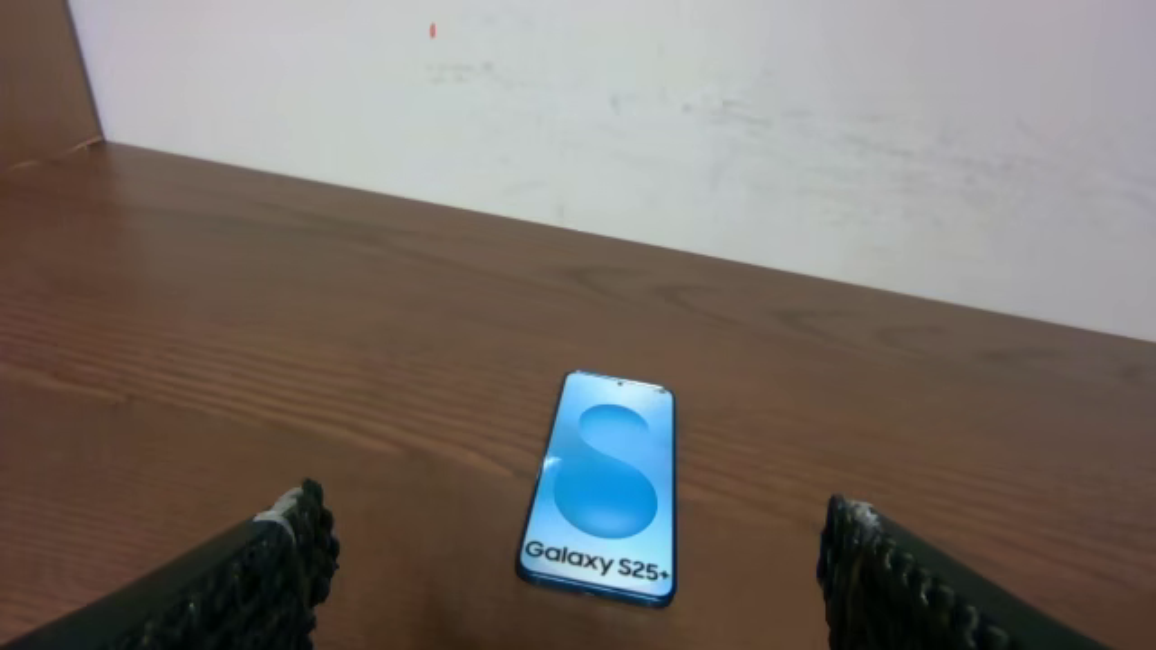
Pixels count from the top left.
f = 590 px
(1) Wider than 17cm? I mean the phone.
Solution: no
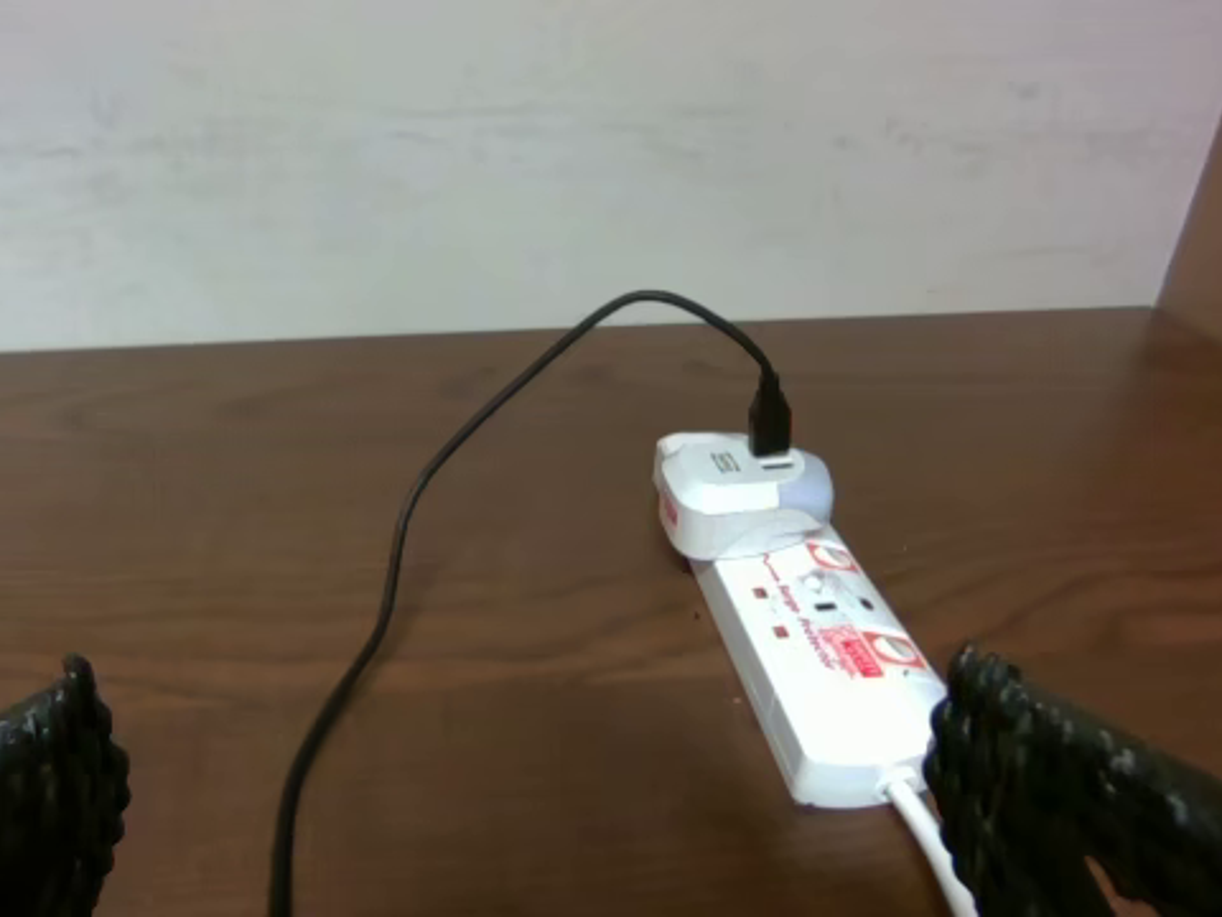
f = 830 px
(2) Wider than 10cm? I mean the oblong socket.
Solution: no
